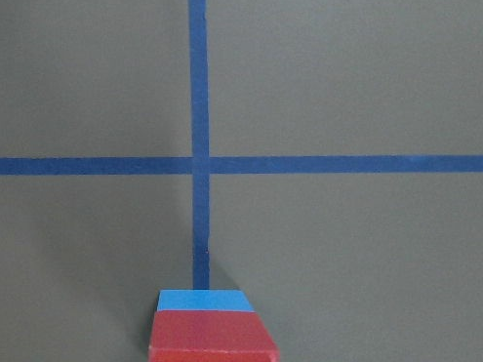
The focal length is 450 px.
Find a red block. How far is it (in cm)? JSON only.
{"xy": [196, 343], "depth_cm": 18.0}
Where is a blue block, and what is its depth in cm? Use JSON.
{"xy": [174, 300], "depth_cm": 24.3}
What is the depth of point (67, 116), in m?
0.26
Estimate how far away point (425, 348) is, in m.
0.27
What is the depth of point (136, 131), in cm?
26.0
